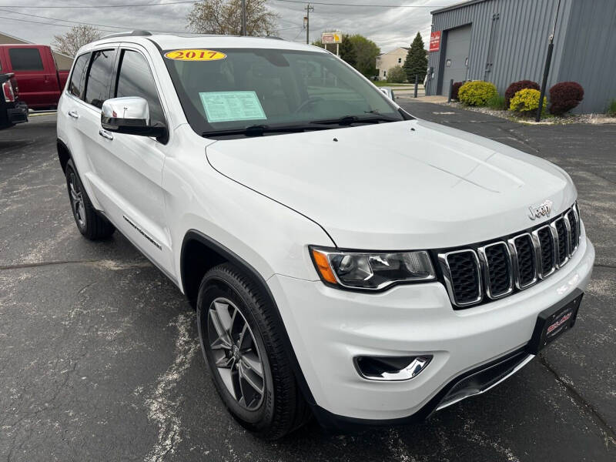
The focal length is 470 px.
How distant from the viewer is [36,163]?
8422 mm

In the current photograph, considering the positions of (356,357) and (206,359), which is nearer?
(356,357)

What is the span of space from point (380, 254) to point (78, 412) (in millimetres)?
1789

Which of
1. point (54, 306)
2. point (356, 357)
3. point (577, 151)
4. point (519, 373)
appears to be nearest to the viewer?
point (356, 357)

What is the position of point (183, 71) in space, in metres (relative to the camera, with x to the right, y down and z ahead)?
(-0.72, -0.92, 2.68)

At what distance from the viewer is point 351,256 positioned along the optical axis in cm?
159

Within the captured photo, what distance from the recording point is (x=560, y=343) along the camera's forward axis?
2924 mm

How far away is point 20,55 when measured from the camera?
1266 centimetres

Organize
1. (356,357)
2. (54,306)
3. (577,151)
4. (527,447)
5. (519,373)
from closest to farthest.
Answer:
1. (356,357)
2. (527,447)
3. (519,373)
4. (54,306)
5. (577,151)

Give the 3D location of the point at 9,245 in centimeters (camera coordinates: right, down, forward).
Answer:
(-290, 14, 452)

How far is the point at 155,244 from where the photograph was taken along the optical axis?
2709mm

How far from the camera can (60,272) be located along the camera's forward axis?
154 inches

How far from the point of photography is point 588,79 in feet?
49.9

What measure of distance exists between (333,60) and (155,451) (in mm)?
2872

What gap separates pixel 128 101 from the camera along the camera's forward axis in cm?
238

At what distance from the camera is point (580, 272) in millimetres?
2105

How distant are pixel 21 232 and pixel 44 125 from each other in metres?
10.9

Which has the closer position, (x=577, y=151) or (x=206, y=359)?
(x=206, y=359)

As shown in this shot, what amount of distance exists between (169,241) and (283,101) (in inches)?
43.5

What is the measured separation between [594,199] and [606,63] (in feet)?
39.6

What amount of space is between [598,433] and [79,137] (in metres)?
4.05

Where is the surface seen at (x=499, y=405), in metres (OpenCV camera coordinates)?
(0.99, 0.90, 2.40)

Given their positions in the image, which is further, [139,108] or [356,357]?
[139,108]
